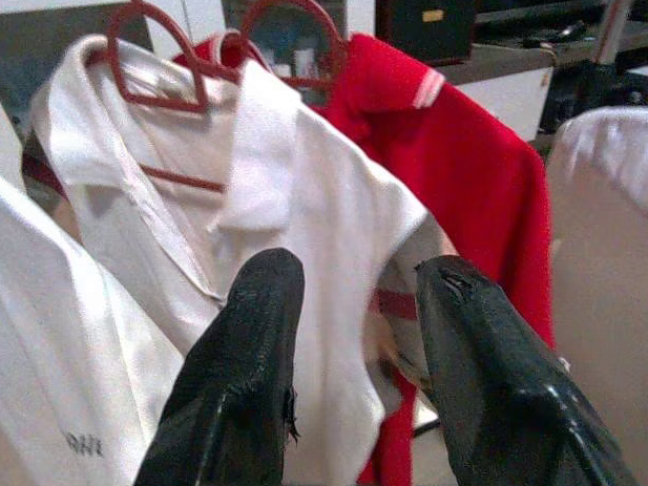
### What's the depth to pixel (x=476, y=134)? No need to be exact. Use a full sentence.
Pixel (x=476, y=134) lies at roughly 276 mm from the camera.

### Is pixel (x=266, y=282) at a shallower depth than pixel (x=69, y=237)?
yes

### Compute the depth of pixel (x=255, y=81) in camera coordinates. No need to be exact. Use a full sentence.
Pixel (x=255, y=81) lies at roughly 238 mm from the camera.

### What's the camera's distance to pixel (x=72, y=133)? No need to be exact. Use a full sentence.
Seen from the camera, pixel (x=72, y=133) lies at a depth of 260 mm.

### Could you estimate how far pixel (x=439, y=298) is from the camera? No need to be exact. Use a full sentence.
The camera sees pixel (x=439, y=298) at a depth of 81 mm.

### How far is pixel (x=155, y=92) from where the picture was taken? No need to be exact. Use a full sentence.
The estimated depth of pixel (x=155, y=92) from the camera is 277 mm.

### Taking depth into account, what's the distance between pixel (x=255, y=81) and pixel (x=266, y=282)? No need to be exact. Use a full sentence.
The distance from pixel (x=255, y=81) to pixel (x=266, y=282) is 188 mm.

